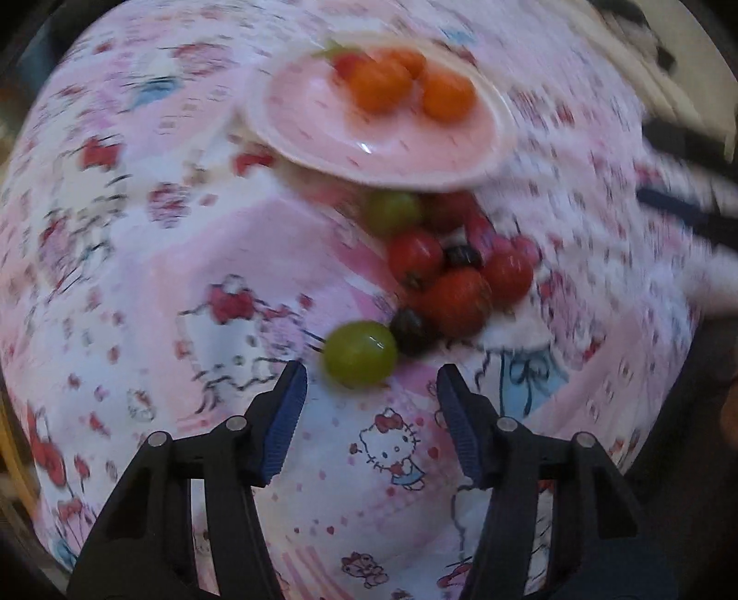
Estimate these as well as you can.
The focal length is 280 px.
nearer the camera? the spot at 248,453 or the spot at 205,370
The spot at 248,453
What's the straight distance from the spot at 205,370 over to the spot at 377,69?
Around 20.8 centimetres
Does the spot at 178,96 or the spot at 318,59 sit farther from the camera?
The spot at 318,59
